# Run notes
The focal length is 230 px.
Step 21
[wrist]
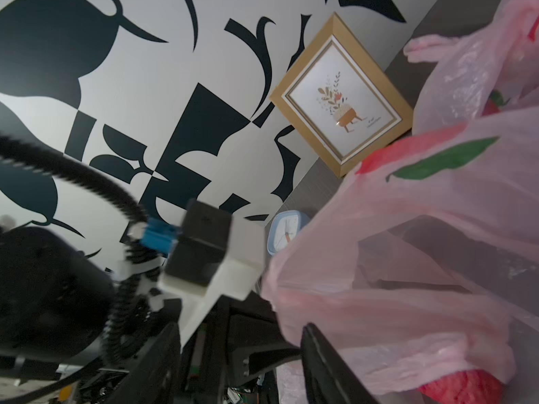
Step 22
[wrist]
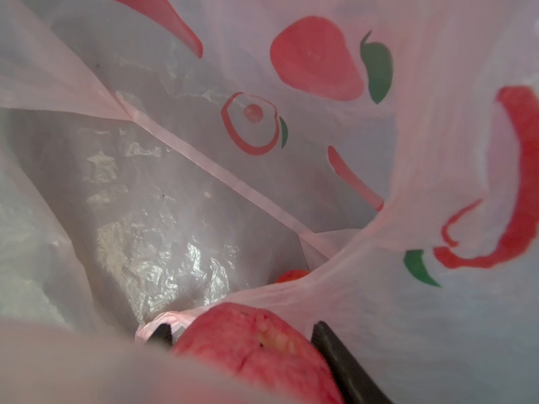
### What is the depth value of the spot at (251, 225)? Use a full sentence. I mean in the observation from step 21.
The distance between the lens and the spot at (251, 225) is 12.2 cm.

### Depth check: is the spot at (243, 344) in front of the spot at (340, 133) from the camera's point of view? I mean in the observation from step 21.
yes

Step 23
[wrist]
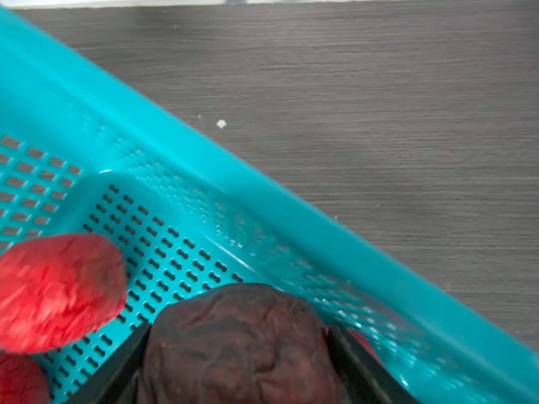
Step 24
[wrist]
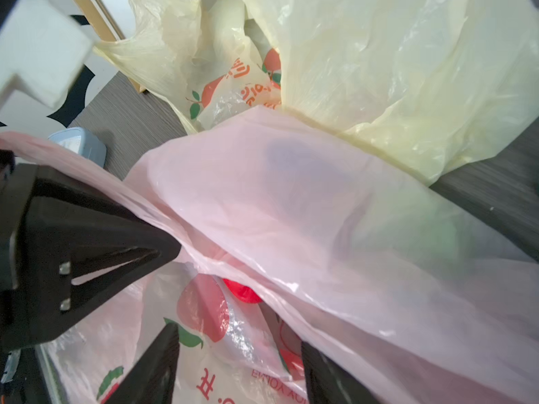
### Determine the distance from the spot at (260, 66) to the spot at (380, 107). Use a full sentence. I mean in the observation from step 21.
The spot at (260, 66) and the spot at (380, 107) are 23.9 cm apart.

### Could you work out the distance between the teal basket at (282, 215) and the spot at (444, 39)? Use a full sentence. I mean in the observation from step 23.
A string stretched from the teal basket at (282, 215) to the spot at (444, 39) would measure 23.6 cm.

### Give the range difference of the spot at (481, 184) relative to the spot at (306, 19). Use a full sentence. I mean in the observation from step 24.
Subtracting the depth of the spot at (306, 19) from that of the spot at (481, 184) gives 4.6 cm.

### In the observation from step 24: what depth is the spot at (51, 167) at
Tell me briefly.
The spot at (51, 167) is at a depth of 11.2 cm.

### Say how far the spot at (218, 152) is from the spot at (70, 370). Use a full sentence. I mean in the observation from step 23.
Taking depth into account, the spot at (218, 152) and the spot at (70, 370) are 20.4 cm apart.

